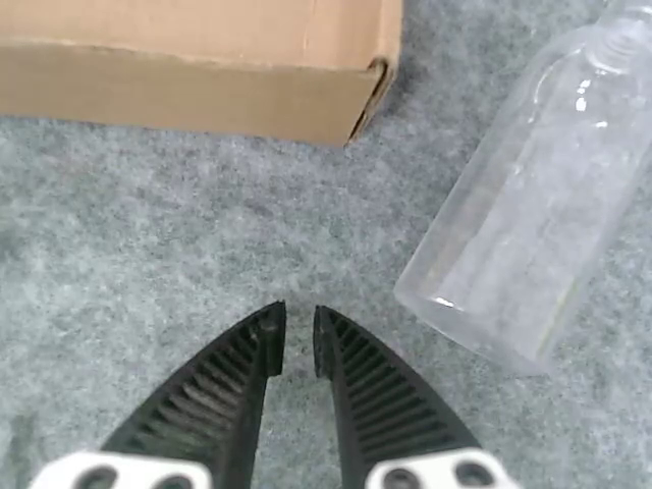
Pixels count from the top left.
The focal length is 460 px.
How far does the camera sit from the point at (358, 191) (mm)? 152 mm
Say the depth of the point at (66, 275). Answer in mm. 138 mm
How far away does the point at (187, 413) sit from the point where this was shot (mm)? 90 mm
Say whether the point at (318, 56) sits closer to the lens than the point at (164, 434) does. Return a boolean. False
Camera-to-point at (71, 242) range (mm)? 139 mm
